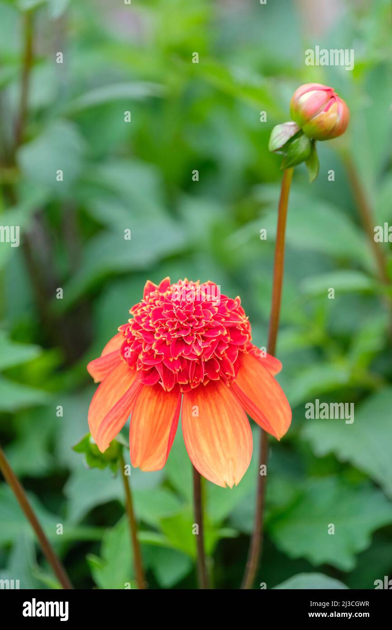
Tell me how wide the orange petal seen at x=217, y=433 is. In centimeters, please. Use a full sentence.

For the orange petal seen at x=217, y=433, the width is 2.6 cm.

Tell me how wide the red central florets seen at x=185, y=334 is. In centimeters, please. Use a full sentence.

For the red central florets seen at x=185, y=334, the width is 5.0 cm.

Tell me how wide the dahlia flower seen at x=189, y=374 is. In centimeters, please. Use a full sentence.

For the dahlia flower seen at x=189, y=374, the width is 7.6 cm.

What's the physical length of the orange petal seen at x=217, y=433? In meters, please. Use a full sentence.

At its longest, the orange petal seen at x=217, y=433 measures roughly 0.040 m.

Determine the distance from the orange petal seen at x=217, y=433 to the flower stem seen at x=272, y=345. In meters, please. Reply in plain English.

Straight-line distance, the orange petal seen at x=217, y=433 to the flower stem seen at x=272, y=345: 0.051 m.

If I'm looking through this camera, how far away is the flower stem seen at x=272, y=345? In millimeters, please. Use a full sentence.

The camera is separated from the flower stem seen at x=272, y=345 by 406 mm.

